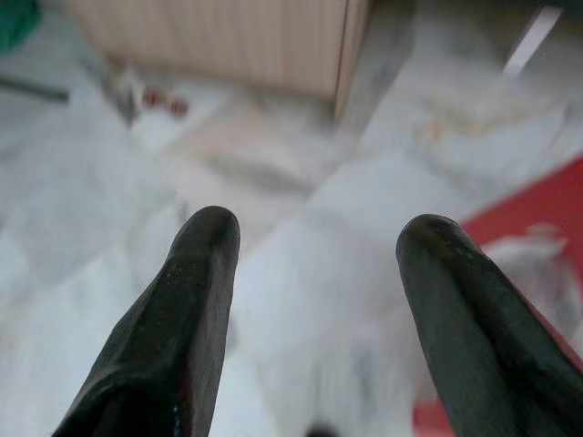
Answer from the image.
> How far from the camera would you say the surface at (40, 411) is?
620 millimetres
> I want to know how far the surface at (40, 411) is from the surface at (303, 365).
448 millimetres
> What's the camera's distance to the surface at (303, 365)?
634 millimetres
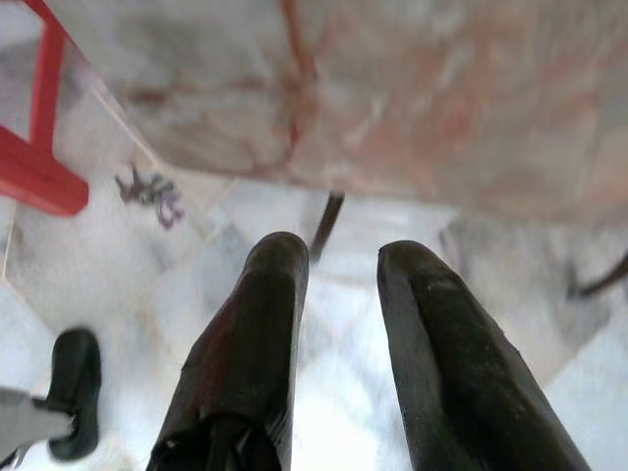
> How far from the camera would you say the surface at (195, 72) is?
246 millimetres
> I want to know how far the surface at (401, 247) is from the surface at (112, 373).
675 millimetres
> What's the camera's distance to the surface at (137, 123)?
325 millimetres
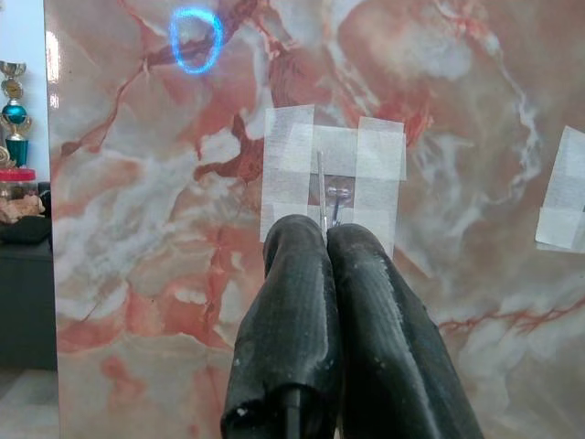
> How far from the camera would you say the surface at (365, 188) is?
269 millimetres
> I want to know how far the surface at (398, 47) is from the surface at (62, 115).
230 millimetres
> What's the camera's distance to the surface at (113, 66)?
240 millimetres
